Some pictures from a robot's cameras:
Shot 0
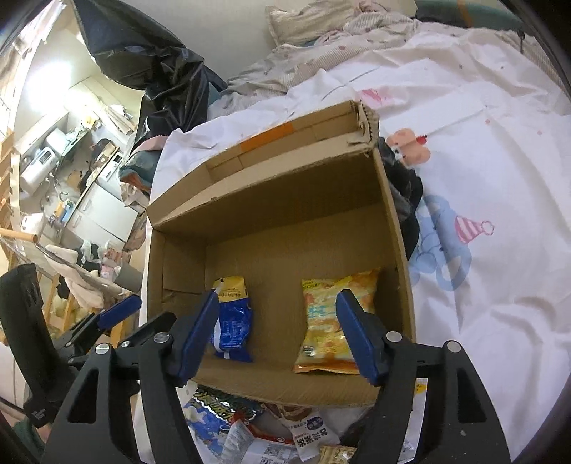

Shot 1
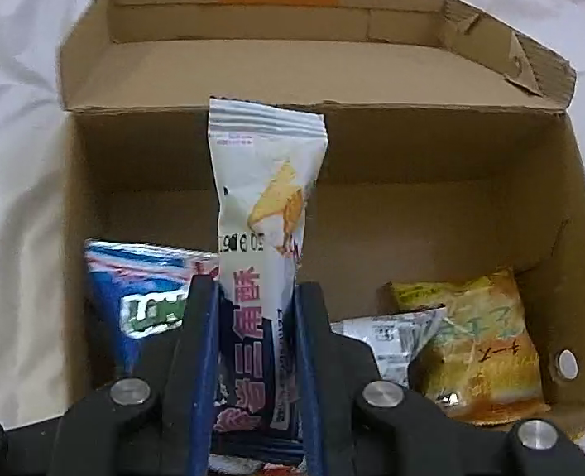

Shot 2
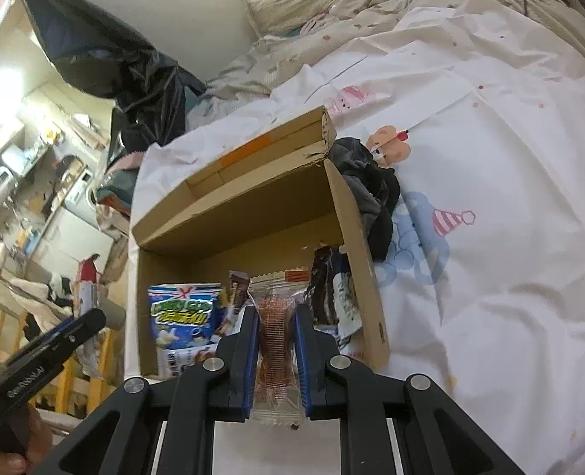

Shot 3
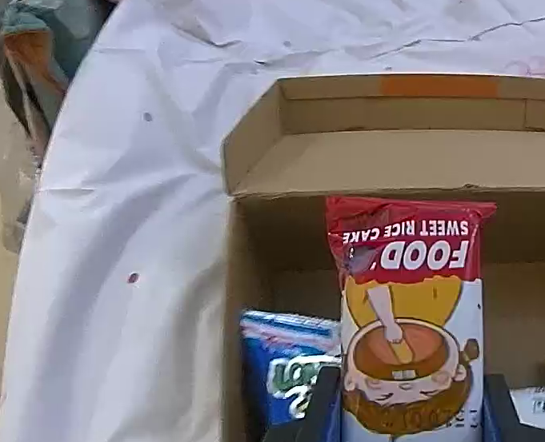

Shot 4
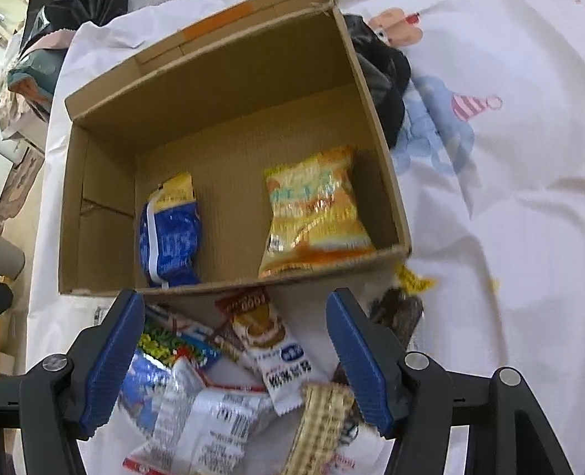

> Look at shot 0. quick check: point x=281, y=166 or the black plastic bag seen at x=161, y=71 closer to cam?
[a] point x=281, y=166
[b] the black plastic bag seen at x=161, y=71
[a]
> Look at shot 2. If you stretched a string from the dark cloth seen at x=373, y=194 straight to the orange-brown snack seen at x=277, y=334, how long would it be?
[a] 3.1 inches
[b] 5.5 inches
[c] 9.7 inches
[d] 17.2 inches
[c]
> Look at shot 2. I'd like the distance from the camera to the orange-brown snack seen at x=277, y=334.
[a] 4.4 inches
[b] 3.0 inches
[a]
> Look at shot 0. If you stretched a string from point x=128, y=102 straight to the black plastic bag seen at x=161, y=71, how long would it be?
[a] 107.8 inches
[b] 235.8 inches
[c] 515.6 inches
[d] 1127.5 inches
[a]
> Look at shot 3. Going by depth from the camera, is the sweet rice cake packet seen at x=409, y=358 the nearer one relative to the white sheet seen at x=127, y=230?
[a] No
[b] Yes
[b]
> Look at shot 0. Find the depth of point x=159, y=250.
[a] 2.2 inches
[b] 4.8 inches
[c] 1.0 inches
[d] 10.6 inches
[d]
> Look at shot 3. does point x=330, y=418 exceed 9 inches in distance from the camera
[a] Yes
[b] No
[b]
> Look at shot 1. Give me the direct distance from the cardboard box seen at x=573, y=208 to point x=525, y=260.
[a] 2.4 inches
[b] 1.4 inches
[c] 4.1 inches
[a]
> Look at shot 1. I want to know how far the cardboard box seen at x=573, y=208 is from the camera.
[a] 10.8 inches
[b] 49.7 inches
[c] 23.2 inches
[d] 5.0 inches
[a]
